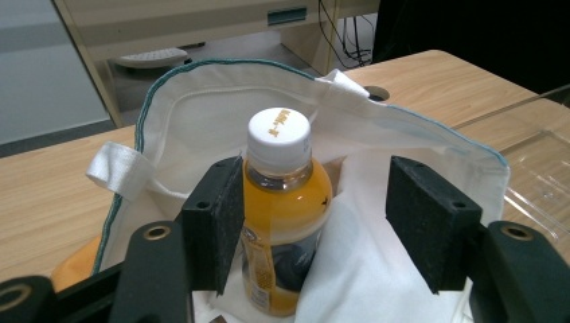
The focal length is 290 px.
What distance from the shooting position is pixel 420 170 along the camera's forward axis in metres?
0.09

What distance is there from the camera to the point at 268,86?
0.19 m

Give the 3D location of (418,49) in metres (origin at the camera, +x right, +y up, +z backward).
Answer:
(0.689, 0.572, -1.481)

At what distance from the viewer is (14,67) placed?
104.4 cm

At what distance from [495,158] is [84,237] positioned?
0.35 metres

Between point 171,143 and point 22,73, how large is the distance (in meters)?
1.28

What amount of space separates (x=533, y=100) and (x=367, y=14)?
138.2 cm

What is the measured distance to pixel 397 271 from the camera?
0.694ft

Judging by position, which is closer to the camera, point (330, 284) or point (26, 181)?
point (330, 284)

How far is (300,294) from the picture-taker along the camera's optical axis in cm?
20.0

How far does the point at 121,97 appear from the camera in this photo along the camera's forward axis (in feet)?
5.08

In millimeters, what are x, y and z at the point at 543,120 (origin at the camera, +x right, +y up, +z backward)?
(385, 60, -428)

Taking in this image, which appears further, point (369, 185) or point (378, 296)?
point (369, 185)

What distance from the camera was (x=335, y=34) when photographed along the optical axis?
5.328 feet

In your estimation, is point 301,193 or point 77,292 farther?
point 301,193

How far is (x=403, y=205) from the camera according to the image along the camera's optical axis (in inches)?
3.53

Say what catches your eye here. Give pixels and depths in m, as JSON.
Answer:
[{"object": "upright juice bottle", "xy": [282, 207], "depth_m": 0.143}]

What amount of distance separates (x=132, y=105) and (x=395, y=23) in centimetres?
136.1
